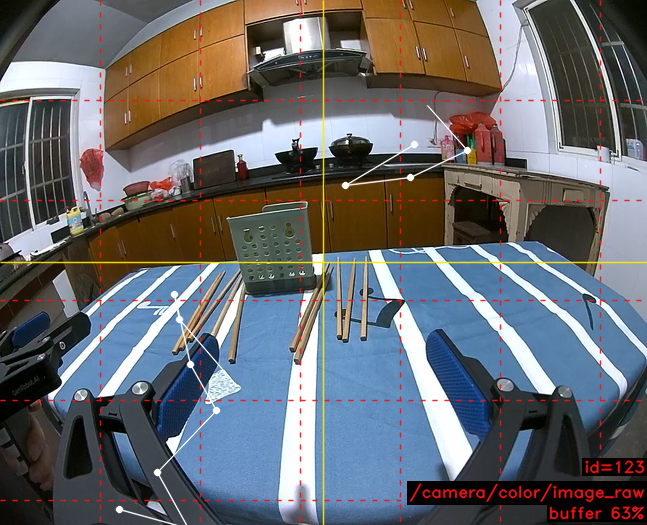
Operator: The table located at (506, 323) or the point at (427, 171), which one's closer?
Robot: the table located at (506, 323)
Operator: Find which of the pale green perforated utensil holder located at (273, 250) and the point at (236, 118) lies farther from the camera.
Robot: the point at (236, 118)
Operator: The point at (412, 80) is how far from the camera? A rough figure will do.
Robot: 1.5m
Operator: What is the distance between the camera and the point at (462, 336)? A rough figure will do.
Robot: 0.3m
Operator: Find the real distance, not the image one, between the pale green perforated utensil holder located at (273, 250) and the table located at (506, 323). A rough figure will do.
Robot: 0.4m
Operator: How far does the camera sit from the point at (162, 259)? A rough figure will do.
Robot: 1.7m
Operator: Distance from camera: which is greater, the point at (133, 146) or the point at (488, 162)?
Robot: the point at (133, 146)
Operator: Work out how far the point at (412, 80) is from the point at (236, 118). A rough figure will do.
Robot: 1.5m
